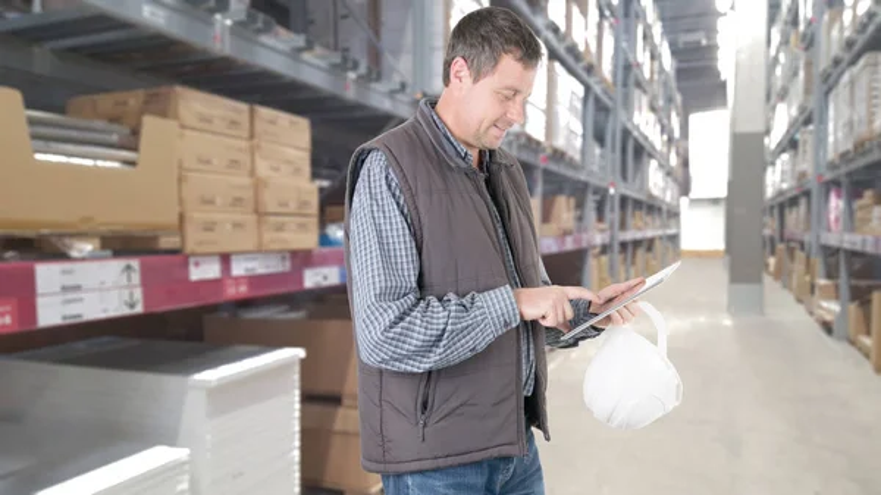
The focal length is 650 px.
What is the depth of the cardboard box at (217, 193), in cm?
199.7
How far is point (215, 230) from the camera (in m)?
1.995
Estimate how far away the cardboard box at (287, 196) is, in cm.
230.6
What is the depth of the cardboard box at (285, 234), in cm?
233.2
